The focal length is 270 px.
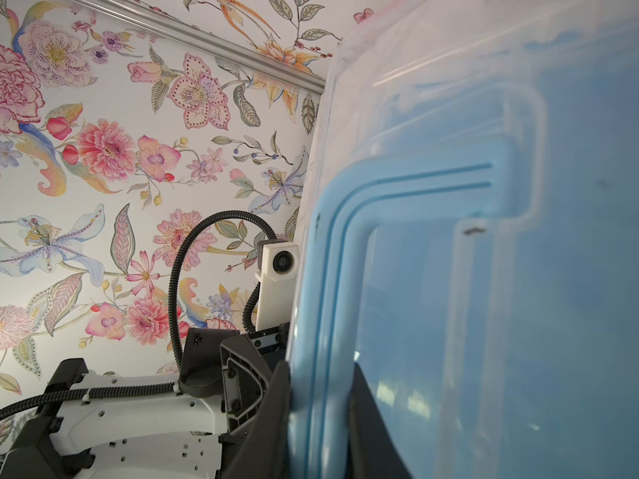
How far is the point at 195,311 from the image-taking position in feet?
2.47

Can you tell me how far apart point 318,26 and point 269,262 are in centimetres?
50.1

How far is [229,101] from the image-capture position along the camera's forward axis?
27.34 inches

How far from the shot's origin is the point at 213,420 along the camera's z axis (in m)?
0.28

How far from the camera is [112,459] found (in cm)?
27.8

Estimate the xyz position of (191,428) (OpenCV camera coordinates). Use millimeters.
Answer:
(-133, 182, 285)

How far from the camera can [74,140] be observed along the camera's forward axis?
601mm

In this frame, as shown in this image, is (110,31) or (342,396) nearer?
(342,396)

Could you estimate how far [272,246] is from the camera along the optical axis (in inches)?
10.12

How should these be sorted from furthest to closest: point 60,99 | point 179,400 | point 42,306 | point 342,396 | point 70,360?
point 42,306 → point 60,99 → point 70,360 → point 179,400 → point 342,396

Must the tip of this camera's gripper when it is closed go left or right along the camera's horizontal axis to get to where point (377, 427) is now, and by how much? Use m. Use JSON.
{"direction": "right", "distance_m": 0.017}

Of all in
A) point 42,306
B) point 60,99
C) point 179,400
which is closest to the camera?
point 179,400

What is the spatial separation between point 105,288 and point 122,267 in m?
0.06

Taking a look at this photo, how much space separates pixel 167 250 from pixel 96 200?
192 millimetres

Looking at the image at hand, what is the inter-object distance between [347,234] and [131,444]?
355mm

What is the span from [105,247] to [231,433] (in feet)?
2.16

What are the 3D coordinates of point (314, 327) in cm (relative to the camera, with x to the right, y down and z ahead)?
(-0.2, 2.4, 8.1)

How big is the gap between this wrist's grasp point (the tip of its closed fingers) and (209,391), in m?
0.23

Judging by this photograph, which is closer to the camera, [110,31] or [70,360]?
[70,360]

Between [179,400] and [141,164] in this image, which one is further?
[141,164]

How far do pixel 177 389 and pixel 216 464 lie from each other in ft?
0.34

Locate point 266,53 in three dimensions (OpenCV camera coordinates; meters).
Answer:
(-0.134, -0.443, 0.659)

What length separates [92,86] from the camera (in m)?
0.59

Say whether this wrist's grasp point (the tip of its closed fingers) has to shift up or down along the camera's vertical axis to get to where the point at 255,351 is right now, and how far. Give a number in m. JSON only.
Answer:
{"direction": "down", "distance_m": 0.032}

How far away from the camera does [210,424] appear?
0.928 ft

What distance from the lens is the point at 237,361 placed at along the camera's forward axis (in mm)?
207

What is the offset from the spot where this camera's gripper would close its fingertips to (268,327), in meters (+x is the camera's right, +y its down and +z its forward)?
(-0.048, 0.035, 0.173)
